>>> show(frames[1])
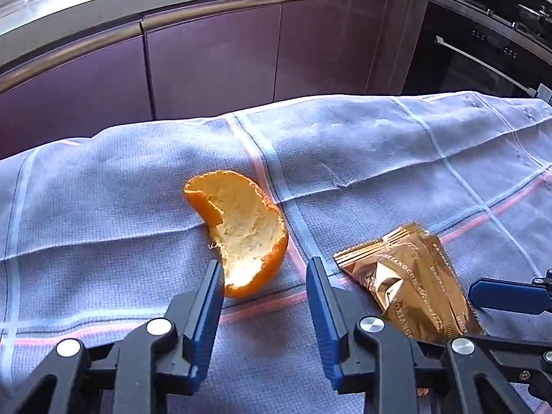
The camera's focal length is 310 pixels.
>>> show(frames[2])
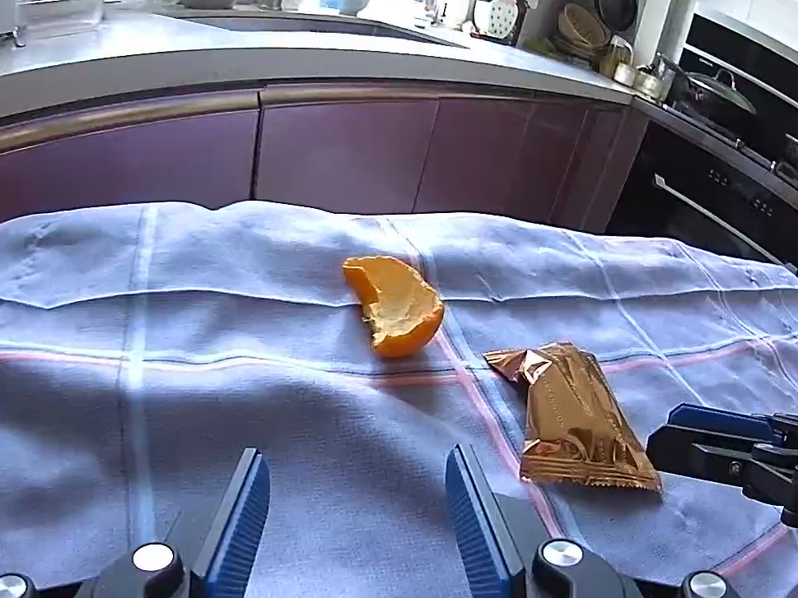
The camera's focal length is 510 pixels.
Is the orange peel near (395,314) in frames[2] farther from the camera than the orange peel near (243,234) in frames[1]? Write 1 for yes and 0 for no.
1

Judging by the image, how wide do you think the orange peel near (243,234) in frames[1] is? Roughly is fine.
Around 39 mm.

